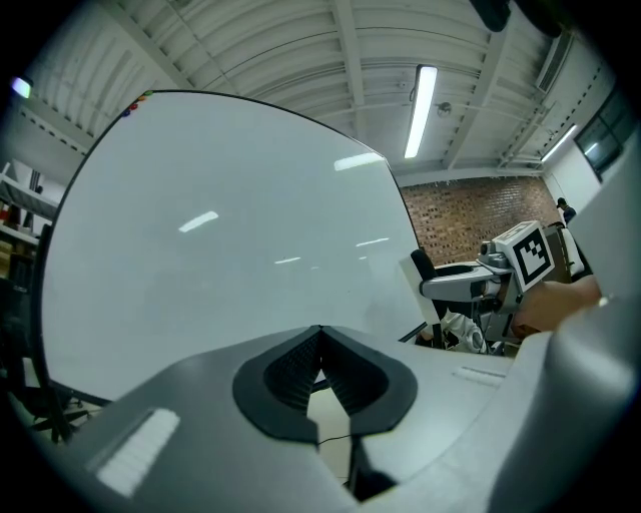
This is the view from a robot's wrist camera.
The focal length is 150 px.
(1) Give the pixel coordinates of the whiteboard.
Solution: 220,231
(2) how far away is the surface at 218,316 from the camera in this shot
[millimetres]
Solution: 212
